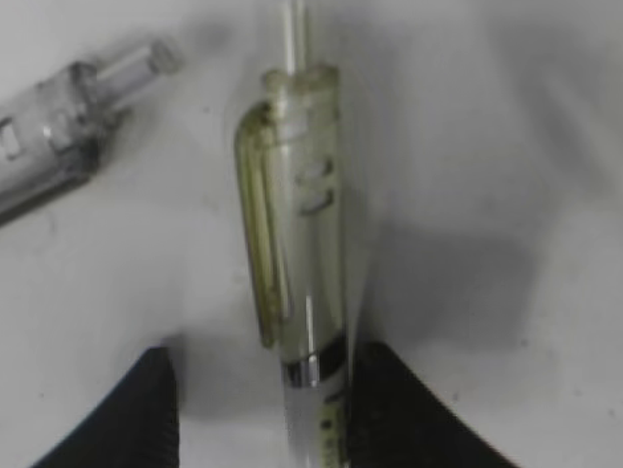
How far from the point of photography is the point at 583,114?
100mm

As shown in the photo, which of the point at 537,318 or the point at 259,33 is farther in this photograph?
the point at 537,318

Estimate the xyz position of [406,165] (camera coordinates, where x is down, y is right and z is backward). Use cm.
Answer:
(-1.1, 1.5, -10.4)

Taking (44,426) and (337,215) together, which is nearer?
(337,215)

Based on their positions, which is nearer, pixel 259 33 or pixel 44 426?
pixel 259 33

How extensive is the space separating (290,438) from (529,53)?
7.7cm

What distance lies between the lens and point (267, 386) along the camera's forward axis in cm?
12.4

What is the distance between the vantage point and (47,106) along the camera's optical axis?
9.1 centimetres

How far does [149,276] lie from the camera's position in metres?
0.112

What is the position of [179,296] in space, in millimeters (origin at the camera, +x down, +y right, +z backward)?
(11, -23, -114)

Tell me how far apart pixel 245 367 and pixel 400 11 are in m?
0.068

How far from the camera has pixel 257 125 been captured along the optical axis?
0.094 m

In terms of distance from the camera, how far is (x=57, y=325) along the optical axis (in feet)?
0.382

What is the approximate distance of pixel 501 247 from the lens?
111 millimetres

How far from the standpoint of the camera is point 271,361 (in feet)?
0.396

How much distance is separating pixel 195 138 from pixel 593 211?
0.211ft

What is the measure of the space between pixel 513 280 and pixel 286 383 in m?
0.043

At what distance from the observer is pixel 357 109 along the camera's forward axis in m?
0.099

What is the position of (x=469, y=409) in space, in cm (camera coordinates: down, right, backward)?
(3.3, 3.0, -12.7)

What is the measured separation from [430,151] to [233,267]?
38mm
